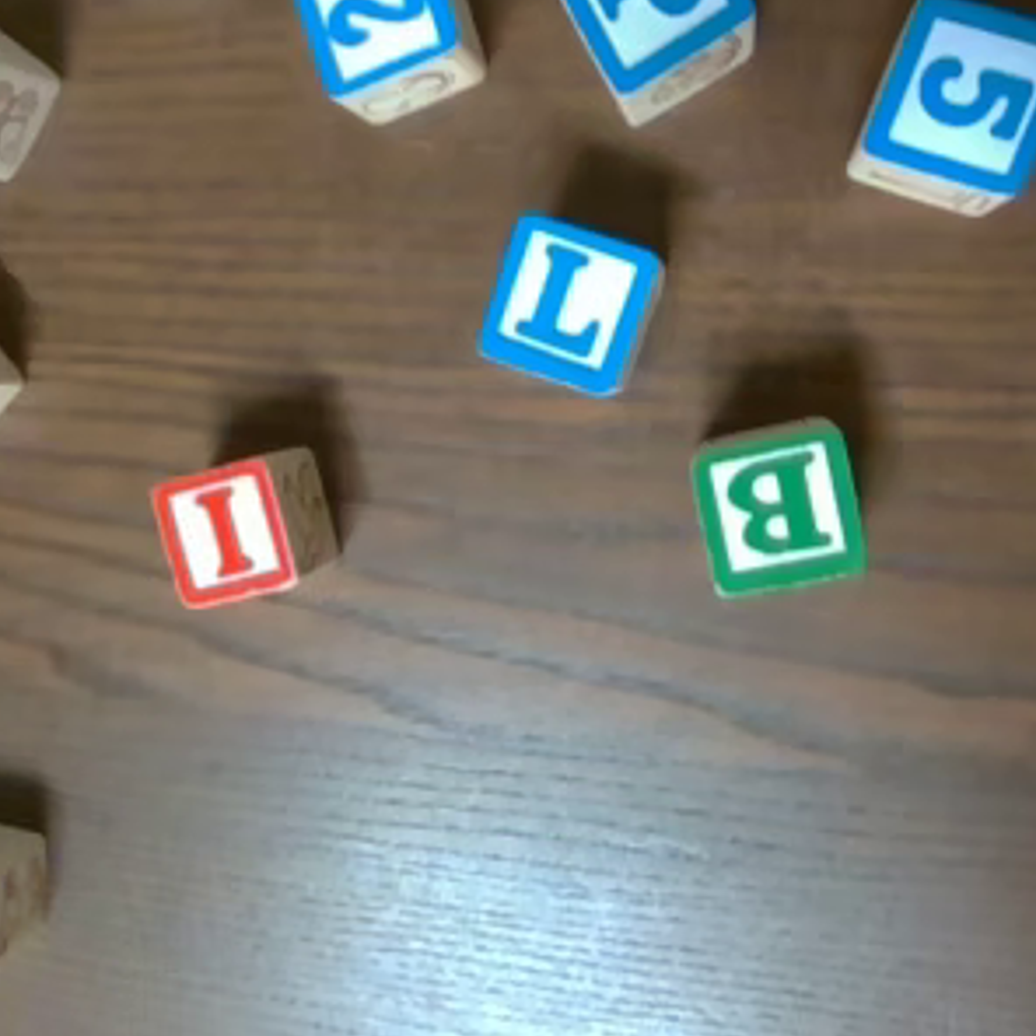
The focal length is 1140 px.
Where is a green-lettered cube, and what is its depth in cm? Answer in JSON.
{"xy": [778, 495], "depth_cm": 22.5}
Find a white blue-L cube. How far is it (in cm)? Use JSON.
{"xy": [379, 1], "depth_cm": 22.9}
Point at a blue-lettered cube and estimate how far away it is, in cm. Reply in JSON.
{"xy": [971, 92], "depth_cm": 20.5}
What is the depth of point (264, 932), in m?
0.31
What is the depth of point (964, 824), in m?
0.26
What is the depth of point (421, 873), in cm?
29.3
